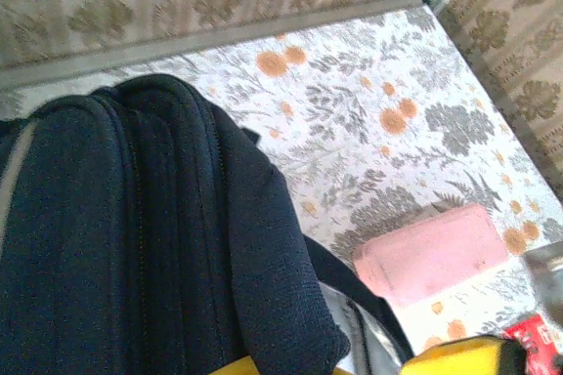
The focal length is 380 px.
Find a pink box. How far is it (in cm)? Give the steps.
Position in the image: (424, 258)
Endpoints: (417, 223), (442, 290)
Size in pixels = √((442 − 417)² + (290 − 223)²) = 72 px
Physical size ≈ 8.1 cm
Distance = focal length × physical size ÷ size in pixels = 380 × 8.1 ÷ 72 = 42.8 cm
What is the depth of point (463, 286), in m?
0.47
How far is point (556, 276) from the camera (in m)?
0.18
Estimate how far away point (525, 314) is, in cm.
49.1
